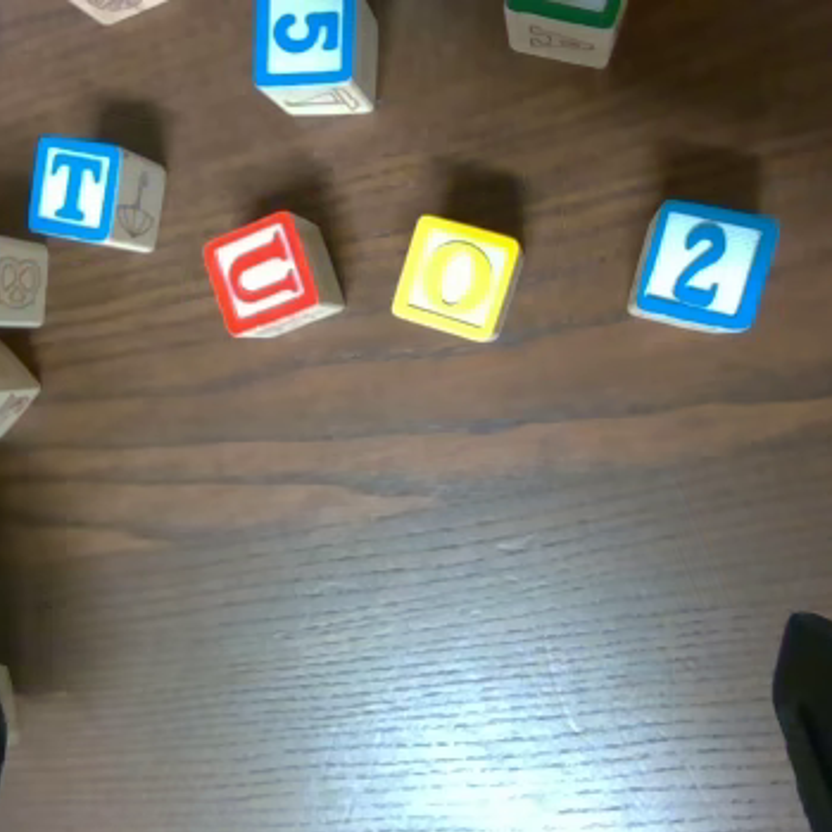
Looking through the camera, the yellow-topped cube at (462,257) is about 216 millimetres away.
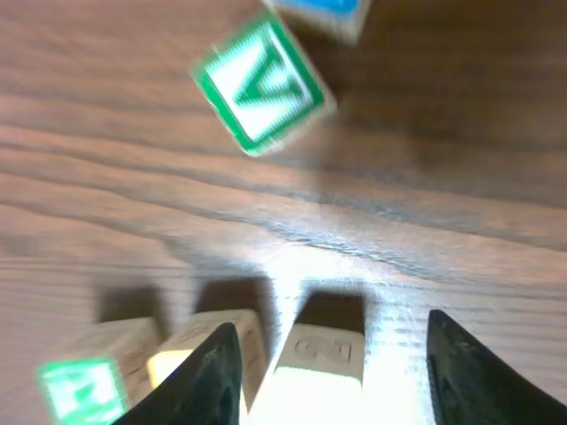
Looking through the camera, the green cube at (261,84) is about 109 millimetres away.
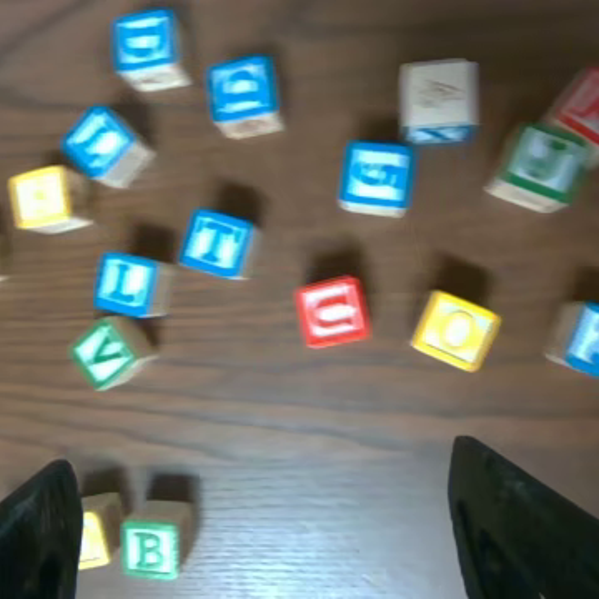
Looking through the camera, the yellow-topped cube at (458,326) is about 254 millimetres away.
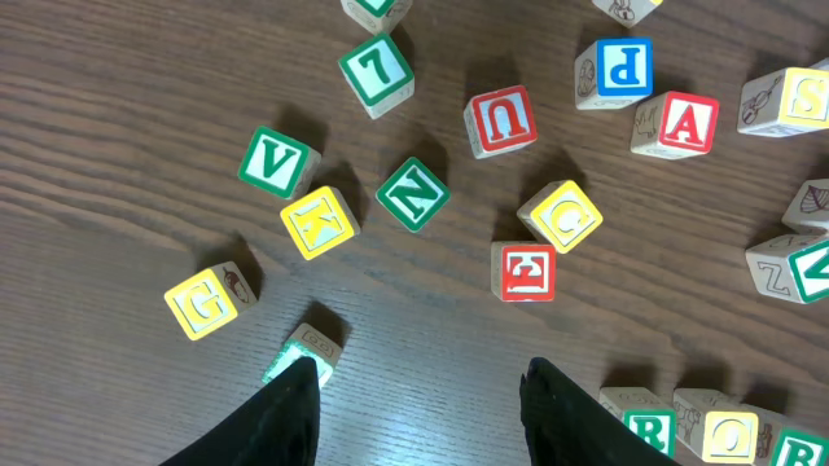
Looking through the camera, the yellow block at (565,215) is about 223 millimetres away.
